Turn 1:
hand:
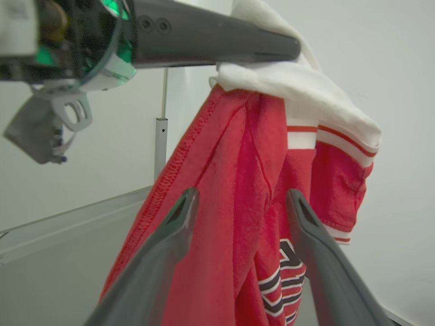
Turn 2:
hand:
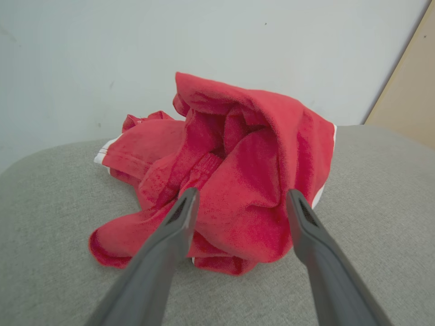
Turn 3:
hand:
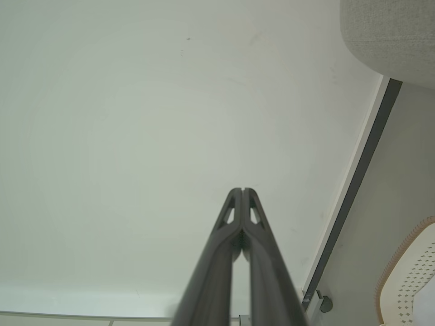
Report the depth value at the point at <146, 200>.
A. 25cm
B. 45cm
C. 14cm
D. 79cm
D.
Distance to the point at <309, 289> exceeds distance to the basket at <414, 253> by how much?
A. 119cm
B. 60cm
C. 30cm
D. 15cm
B.
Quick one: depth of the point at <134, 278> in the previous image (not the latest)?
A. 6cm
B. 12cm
A.
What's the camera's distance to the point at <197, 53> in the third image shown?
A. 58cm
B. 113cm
A.
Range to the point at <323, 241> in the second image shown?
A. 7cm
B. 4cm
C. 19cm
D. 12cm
A.
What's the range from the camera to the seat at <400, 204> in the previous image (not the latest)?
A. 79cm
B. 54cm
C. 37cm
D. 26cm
D.
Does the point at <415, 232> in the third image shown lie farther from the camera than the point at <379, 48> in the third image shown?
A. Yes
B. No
A.
